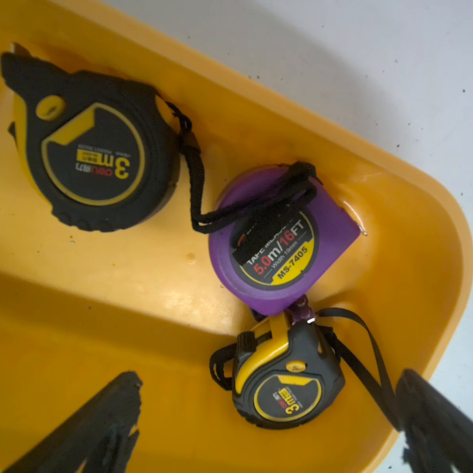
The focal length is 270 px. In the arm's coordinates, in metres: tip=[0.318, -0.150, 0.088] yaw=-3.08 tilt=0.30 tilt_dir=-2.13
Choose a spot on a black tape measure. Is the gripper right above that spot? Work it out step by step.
Black tape measure: pixel (285, 383)
Going straight down, the gripper lands at: (253, 312)
Offset right in the picture ≈ 0.016 m
Offset up in the picture ≈ -0.037 m
Picture right, in the arm's axes = (cos(yaw), sin(yaw)) = (cos(-3.08), sin(-3.08)) = (-0.998, -0.062)
Picture up, in the arm's axes = (-sin(yaw), cos(yaw)) = (0.062, -0.998)
Move = offset right × picture right + offset up × picture up = 0.016 × (-0.998, -0.062) + (-0.037) × (0.062, -0.998) = (-0.018, 0.036) m
Goal = tip + move = (0.318, -0.150) + (-0.018, 0.036) = (0.300, -0.114) m
Distance to move = √((-0.018)² + 0.036²) = 0.040 m
Lined up (within 0.02 m)? 0.040 ≥ 0.02, so no
